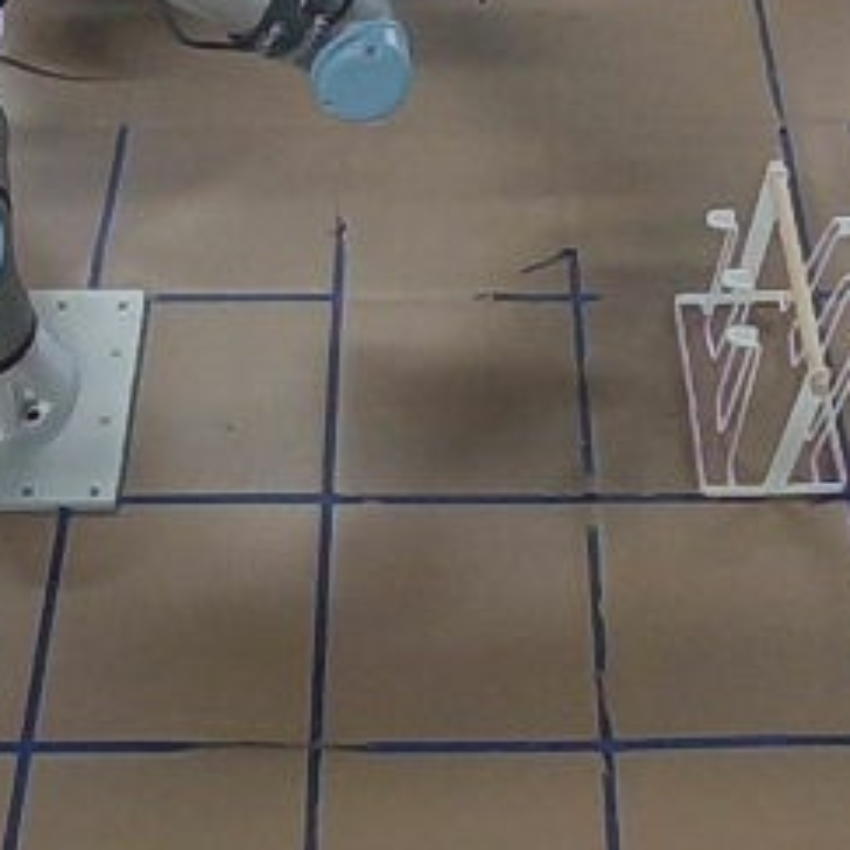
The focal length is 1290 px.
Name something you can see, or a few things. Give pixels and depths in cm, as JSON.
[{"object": "white wire cup rack", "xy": [760, 428], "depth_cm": 120.2}]
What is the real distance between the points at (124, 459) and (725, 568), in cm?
55.6
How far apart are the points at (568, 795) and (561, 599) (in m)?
0.178
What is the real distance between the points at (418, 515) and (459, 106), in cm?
53.8
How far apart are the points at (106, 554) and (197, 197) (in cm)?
43.4
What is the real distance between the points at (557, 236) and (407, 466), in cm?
32.6
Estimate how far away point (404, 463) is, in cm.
119.8
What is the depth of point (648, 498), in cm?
117.7
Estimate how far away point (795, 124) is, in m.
1.412
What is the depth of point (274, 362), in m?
1.259
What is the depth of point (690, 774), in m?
1.047
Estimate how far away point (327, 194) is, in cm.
136.8
